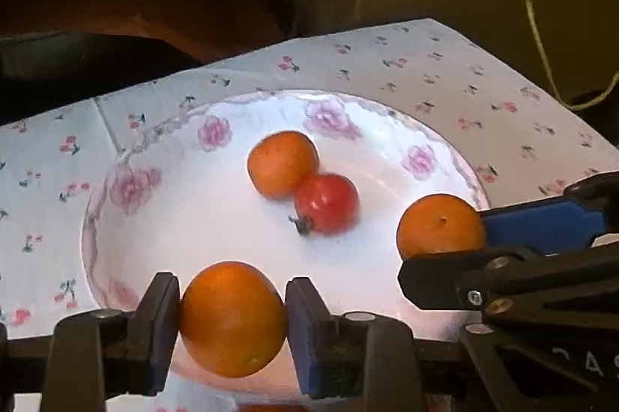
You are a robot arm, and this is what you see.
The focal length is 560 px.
In pixel coordinates where y counts downward from the top row, which of the red tomato seen at (327, 204) or the small orange seen at (230, 320) has the larger y value? Answer in JSON.
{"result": "the small orange"}

An instruction says 'move ___ from the red tomato seen at (327, 204) to reach the small orange seen at (230, 320)' in the camera's view. Which word would make it wrong, left or right? Answer in JSON.
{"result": "right"}

To increase the gap between the red tomato seen at (327, 204) and the small orange seen at (230, 320) by moving only the red tomato seen at (327, 204), do I sweep it right or left in the image? Answer in JSON.
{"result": "right"}

Between saying the white floral plate seen at (154, 192) is on the photo's right and saying it is on the photo's left, which is accurate, the second or the first? Answer in JSON.
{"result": "the second"}

